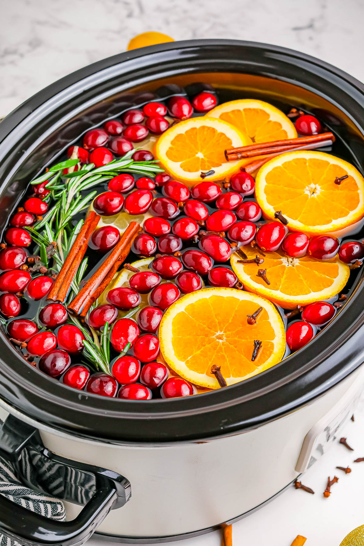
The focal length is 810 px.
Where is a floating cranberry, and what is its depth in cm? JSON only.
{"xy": [318, 313], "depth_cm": 48.0}
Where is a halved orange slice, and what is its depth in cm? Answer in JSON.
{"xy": [221, 335], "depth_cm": 47.3}
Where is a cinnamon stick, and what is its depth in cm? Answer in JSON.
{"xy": [73, 259], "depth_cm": 51.5}
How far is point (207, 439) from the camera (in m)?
0.414
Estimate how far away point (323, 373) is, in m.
0.428
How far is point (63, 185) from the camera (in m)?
0.557
